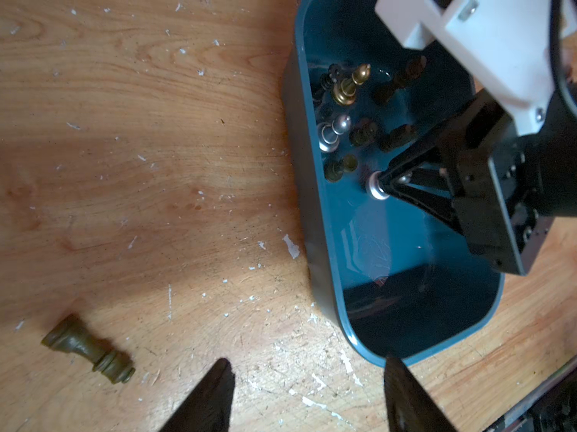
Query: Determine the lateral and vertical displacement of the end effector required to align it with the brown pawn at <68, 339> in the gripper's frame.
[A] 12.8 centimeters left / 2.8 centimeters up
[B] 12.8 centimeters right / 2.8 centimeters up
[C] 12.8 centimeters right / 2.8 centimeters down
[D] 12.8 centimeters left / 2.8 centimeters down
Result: D
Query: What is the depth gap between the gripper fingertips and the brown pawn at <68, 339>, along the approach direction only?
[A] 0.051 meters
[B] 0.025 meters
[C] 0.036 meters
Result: C
